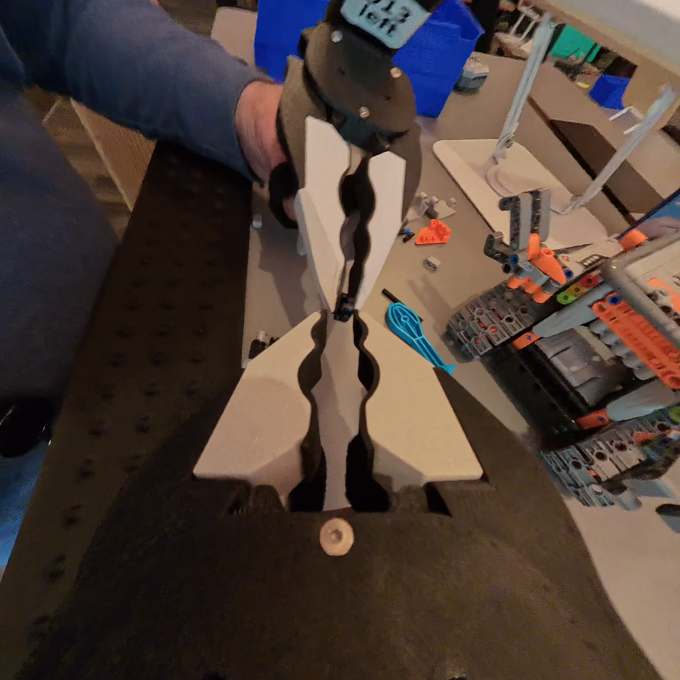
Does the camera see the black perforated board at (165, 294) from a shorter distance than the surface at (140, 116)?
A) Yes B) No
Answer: A
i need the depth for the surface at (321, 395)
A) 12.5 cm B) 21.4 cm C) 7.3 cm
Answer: B
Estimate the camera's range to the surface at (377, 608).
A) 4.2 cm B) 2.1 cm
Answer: A
